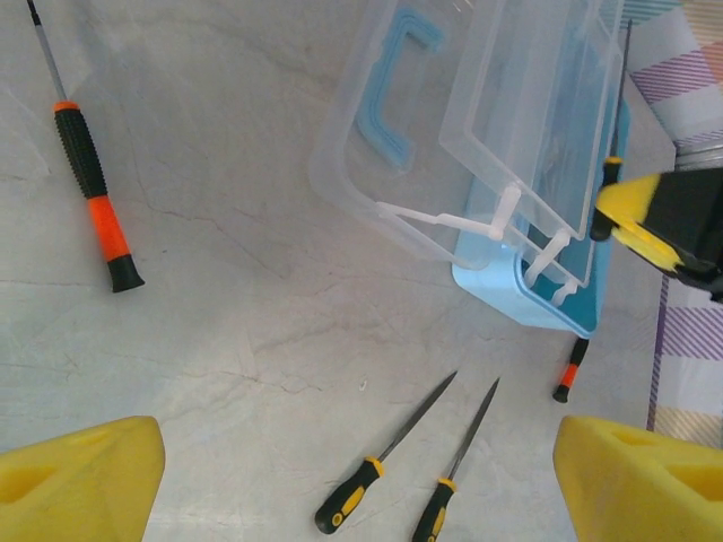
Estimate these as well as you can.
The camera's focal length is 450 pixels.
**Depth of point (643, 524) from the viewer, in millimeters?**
67 mm

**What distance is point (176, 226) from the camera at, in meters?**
0.250 m

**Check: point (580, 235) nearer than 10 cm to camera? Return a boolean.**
false

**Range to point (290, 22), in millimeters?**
299 mm

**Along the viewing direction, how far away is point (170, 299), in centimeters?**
24.7 cm

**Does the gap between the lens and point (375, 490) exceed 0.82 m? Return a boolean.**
false

